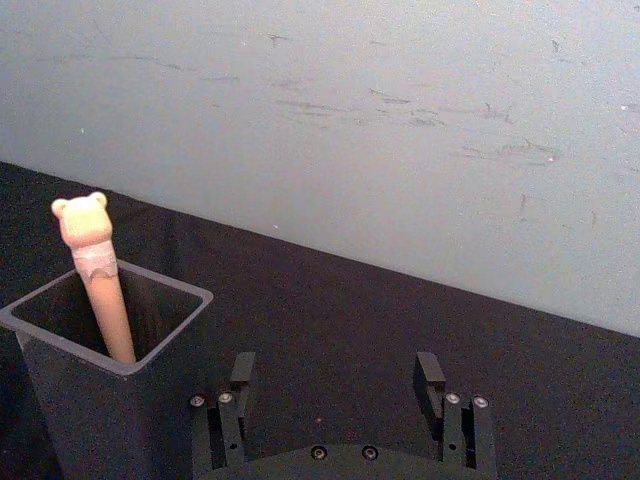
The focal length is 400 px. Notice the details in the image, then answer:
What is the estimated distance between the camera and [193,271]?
39.6cm

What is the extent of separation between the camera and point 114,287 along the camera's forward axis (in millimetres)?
171

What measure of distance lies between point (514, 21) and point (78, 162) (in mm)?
550

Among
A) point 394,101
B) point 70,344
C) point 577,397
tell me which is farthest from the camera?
point 394,101

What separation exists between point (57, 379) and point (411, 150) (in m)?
0.34

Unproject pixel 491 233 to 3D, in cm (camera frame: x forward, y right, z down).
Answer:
(40.2, 17.8, -0.7)

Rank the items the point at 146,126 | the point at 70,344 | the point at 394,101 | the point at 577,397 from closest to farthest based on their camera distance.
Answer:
1. the point at 70,344
2. the point at 577,397
3. the point at 394,101
4. the point at 146,126

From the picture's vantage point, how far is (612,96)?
322 millimetres

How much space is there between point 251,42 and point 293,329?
0.29 m

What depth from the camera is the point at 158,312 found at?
0.18m

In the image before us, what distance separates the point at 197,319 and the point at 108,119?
0.45m

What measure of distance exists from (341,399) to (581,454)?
0.548 ft

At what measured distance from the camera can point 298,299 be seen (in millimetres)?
377

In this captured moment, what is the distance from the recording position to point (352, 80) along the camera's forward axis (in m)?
0.38

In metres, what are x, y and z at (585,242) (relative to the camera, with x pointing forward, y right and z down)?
(0.377, 0.259, 0.002)

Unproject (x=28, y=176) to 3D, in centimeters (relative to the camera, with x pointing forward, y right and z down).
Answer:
(55.4, -41.0, -9.1)

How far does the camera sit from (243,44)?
40.4 cm

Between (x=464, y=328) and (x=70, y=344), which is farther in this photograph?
(x=464, y=328)

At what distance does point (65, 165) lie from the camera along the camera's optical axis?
21.92 inches

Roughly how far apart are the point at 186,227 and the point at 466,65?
34.5 cm

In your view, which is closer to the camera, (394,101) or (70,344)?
(70,344)

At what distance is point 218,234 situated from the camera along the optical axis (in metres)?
0.47

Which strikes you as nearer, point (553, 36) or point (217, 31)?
point (553, 36)
